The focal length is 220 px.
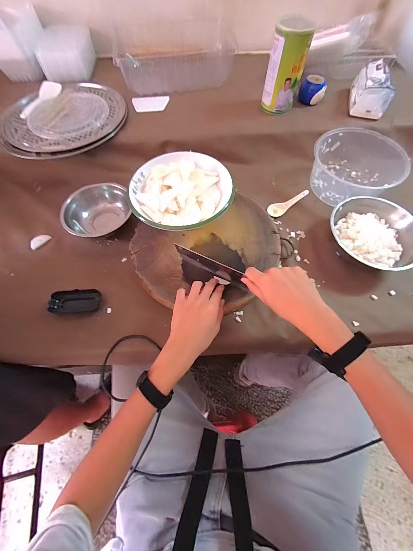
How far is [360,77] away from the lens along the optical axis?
670 mm

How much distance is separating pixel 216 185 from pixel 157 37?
0.78 m

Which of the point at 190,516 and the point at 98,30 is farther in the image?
the point at 98,30

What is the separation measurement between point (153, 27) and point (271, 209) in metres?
0.84

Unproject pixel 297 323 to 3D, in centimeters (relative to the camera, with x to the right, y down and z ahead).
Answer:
(14.2, 7.5, 34.2)

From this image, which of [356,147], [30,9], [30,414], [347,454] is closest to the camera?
[347,454]

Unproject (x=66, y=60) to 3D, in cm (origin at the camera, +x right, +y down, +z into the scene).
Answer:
(-46.1, -70.8, 72.6)

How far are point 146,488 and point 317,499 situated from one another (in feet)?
0.99

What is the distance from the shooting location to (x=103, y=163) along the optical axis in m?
0.68

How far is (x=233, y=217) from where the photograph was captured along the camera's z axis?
566mm

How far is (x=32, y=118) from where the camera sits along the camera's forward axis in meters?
0.66

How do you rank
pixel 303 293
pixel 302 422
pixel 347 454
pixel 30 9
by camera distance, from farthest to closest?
pixel 30 9 > pixel 302 422 > pixel 347 454 > pixel 303 293

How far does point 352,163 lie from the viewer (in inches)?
26.87

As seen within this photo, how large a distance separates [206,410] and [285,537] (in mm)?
507

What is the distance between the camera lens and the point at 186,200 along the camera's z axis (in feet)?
1.65

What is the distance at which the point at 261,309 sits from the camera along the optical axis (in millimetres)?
486

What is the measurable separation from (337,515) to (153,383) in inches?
15.17

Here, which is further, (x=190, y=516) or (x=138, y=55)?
(x=138, y=55)

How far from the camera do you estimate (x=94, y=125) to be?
65.5cm

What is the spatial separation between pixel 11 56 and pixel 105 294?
0.91m

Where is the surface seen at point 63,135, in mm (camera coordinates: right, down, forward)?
(-407, -397, 626)

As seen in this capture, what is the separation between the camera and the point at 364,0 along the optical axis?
0.78 metres

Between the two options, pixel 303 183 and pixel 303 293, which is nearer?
pixel 303 293
